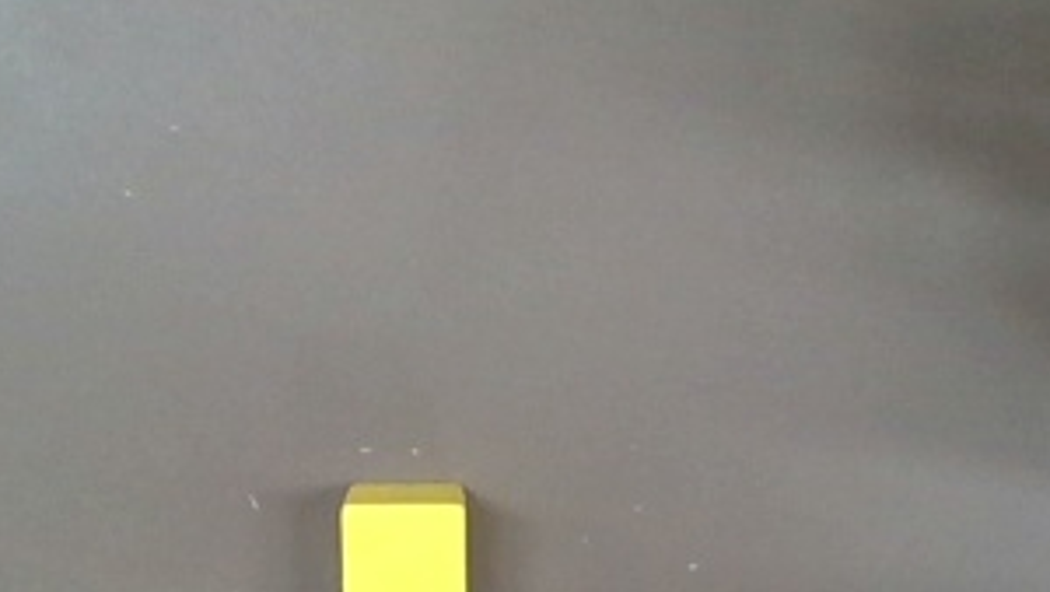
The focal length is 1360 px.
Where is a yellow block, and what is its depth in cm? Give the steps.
Position in the image: (404, 534)
Opposite edges: (341, 555), (467, 555)
Apparent size = 467 - 341 = 126 px
Real size: about 5.0 cm
Distance from the camera = focal length * real size / apparent size = 1360 * 5.0 / 126 = 54.0 cm
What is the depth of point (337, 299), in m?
0.581
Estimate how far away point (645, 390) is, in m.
0.583
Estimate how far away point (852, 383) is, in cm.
58.1
